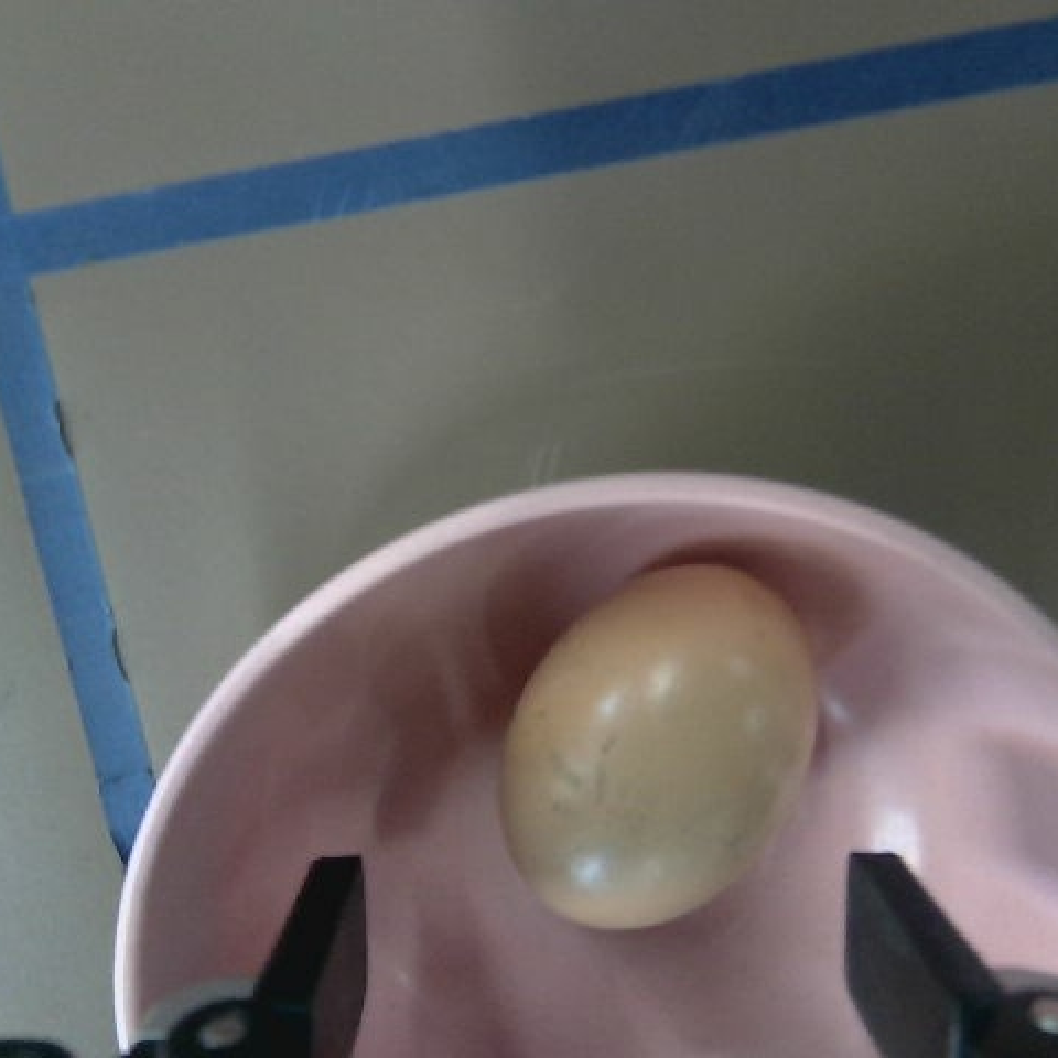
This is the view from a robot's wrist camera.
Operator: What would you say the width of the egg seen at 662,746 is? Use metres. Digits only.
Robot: 0.056
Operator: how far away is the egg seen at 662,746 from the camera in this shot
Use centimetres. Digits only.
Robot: 14.6
